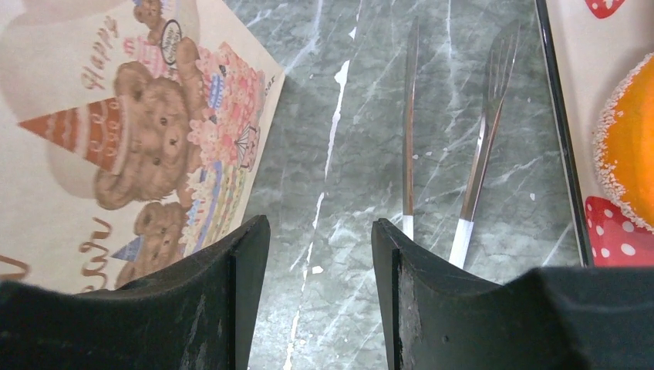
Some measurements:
Of the two, the spot at pixel [488, 176] and the spot at pixel [130, 16], which is closest to the camera? -> spot at pixel [130, 16]
Which one's nearer, the spot at pixel [42, 36] or the spot at pixel [259, 152]? -> spot at pixel [42, 36]
depth from camera for the spot at pixel [302, 237]
Give it in meters. -> 0.278
Let me know the depth of the spot at pixel [281, 275]. Give it in meters. -> 0.279
how far is it the spot at pixel [281, 275] to the spot at pixel [302, 237]
Give it in meters. -> 0.037
What distance separates the spot at pixel [475, 352] from the camera, in meters? -> 0.050
